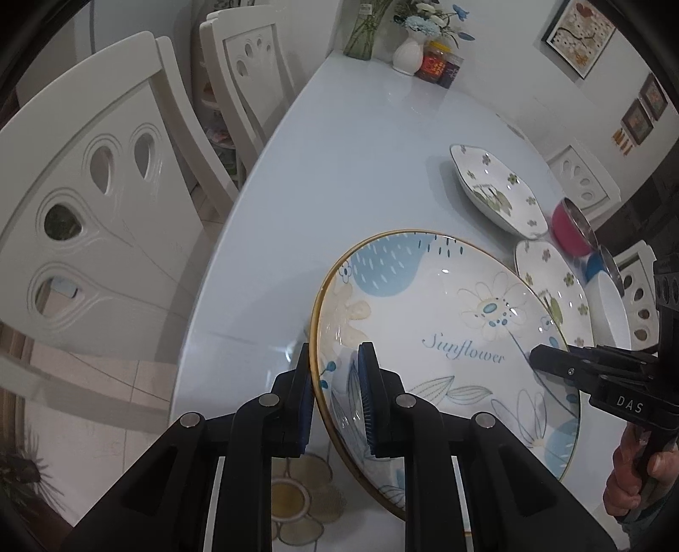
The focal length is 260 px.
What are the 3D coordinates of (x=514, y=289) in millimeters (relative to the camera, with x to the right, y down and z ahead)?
(147, 6, 181)

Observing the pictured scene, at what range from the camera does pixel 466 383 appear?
147 millimetres

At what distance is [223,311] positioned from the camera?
0.18 metres

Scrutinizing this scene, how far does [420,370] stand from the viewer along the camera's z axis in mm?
145

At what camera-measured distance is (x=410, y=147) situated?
35.2 cm

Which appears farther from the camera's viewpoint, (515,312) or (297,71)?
(297,71)

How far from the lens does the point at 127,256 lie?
19.8 cm

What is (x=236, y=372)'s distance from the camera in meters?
0.17

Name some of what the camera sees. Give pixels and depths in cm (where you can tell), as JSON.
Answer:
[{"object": "pale blue table", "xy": [339, 178], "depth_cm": 27.8}, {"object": "white vase", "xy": [409, 55]}, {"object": "white bowl", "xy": [611, 309]}, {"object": "glass vase", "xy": [361, 33]}, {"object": "blue bowl", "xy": [599, 263]}]

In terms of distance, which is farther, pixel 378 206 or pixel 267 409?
pixel 378 206

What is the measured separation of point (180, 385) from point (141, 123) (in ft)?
0.85

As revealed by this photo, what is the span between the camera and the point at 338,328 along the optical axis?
0.13 metres

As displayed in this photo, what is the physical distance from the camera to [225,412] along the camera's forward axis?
0.15 meters

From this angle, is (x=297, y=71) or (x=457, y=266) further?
(x=297, y=71)

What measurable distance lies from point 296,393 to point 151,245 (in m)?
0.25

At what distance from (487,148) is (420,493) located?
62.4 centimetres

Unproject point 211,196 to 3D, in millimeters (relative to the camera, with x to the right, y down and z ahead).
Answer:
(-191, -131, 348)

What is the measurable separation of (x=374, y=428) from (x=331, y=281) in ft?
0.25
